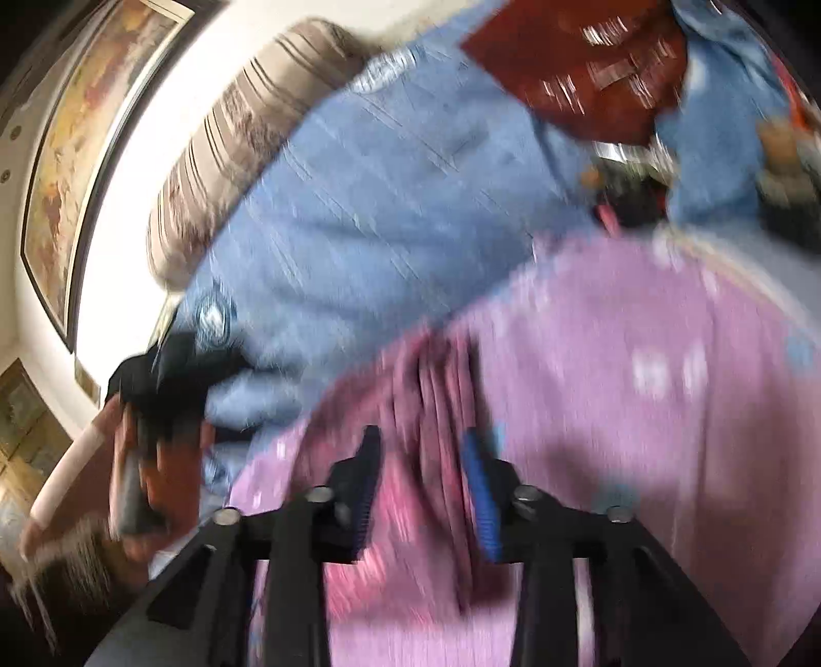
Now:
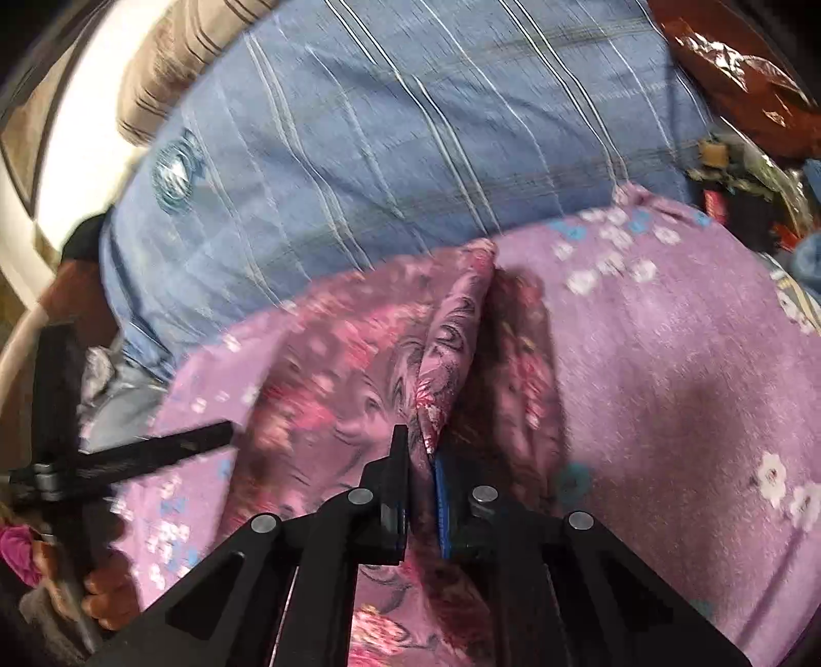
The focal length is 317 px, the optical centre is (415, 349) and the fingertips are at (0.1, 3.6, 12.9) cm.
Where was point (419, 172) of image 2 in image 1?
[389, 291]
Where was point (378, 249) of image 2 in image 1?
[376, 354]
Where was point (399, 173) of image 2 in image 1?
[376, 295]
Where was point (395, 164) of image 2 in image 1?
[373, 289]
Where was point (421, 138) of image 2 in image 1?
[384, 265]
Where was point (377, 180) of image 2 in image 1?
[363, 303]
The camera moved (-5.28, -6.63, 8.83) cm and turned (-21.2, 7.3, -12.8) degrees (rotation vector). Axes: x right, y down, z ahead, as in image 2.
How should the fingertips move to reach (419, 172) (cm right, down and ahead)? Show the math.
Same point in image 1: (389, 291)
Lens distortion: large, but it mostly cancels out here
With the camera's turn undone = (389, 291) rotated by (21.2, -7.3, 12.8) degrees = (371, 142)
Shift in x = 371 − 419 = -48 px
Pixels from centre = 371 − 415 = -44 px
Depth = (focal length × move right − pixels from centre × move ahead) / shift = (317 × (-5.28) − (-44) × 8.83) / (-48) = (-1673.76 − (-388.52)) / (-48) = -1285.24 / (-48) = 26.8 cm
Right of the camera ≈ 0.4 cm
Down from the camera ≈ -16.9 cm
Offset = (right, down, depth) − fingertips = (0.4, -16.9, 26.8) − (0.1, 3.6, 12.9) = (0.3, -20.5, 13.9) cm
Between the fingers? no
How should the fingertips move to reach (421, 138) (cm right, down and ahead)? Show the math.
Same point in image 1: (384, 265)
Lens distortion: large, but it mostly cancels out here
With the camera's turn undone = (384, 265) rotated by (21.2, -7.3, 12.8) degrees = (371, 104)
Shift in x = 371 − 421 = -50 px
Pixels from centre = 371 − 415 = -44 px
Depth = (focal length × move right − pixels from centre × move ahead) / shift = (317 × (-5.28) − (-44) × 8.83) / (-50) = (-1673.76 − (-388.52)) / (-50) = -1285.24 / (-50) = 25.7 cm
Right of the camera ≈ 0.6 cm
Down from the camera ≈ -20.5 cm
Offset = (right, down, depth) − fingertips = (0.6, -20.5, 25.7) − (0.1, 3.6, 12.9) = (0.5, -24.1, 12.8) cm
Between the fingers? no
